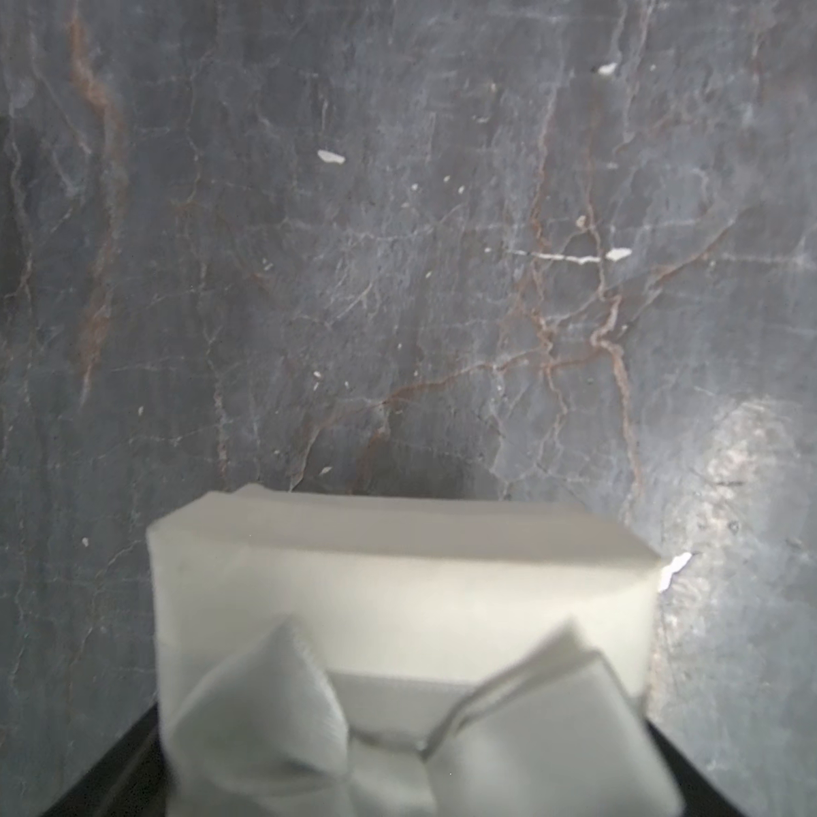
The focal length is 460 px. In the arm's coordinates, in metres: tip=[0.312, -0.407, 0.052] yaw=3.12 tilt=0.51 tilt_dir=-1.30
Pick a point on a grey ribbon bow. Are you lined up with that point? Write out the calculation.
Grey ribbon bow: pixel (542, 747)
Where the gripper would land: (396, 670)
Error right in the picture ≈ 0.024 m
Error up in the picture ≈ 0.010 m (as if seen from straight overhead; perspective puts the point's pixel below the landing spot)
Picture right, in the arm's axes = (cos(yaw), sin(yaw)) = (cos(3.12), sin(3.12)) = (-1.000, 0.022)
Picture up, in the arm's axes = (-sin(yaw), cos(yaw)) = (-0.022, -1.000)
Move = error right × picture right + error up × picture up = 0.024 × (-1.000, 0.022) + 0.010 × (-0.022, -1.000) = (-0.024, -0.009) m
New position = tip + move = (0.312, -0.407) + (-0.024, -0.009) = (0.288, -0.416) m
Distance to move = √((-0.024)² + (-0.009)²) = 0.026 m
Lined up (within 0.02 m)? 0.026 ≥ 0.02, so no
